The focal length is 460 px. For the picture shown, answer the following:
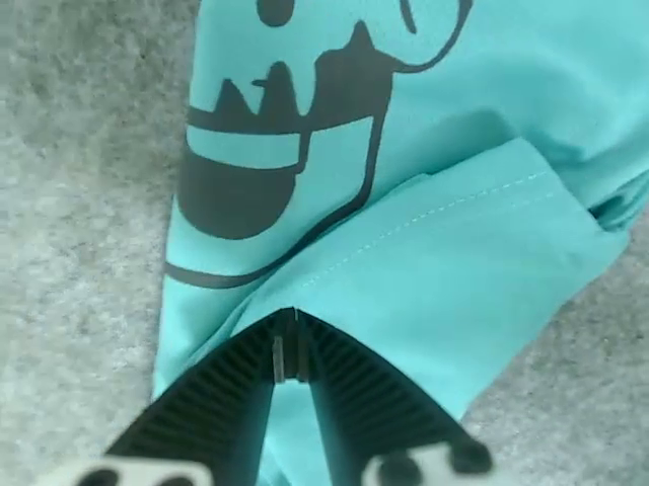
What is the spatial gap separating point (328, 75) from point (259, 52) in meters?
0.019

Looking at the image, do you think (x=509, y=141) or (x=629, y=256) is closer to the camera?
(x=509, y=141)

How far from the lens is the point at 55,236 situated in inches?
5.95

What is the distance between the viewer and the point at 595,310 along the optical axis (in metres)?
0.168

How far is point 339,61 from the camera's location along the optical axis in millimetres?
123

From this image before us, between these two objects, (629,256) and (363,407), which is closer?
(363,407)

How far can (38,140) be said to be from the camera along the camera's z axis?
13.9 cm

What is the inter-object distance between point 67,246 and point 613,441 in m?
0.228

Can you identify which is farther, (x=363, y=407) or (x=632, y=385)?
(x=632, y=385)

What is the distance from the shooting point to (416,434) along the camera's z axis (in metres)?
0.085

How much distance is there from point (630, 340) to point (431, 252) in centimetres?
9.6

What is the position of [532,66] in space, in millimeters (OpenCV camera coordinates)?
(57, -48, 123)

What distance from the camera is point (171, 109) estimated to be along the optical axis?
136 mm

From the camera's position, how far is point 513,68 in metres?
0.124

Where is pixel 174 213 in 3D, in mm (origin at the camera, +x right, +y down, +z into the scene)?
(-47, -10, 145)

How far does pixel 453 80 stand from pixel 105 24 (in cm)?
9.7

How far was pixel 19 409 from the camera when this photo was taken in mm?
180
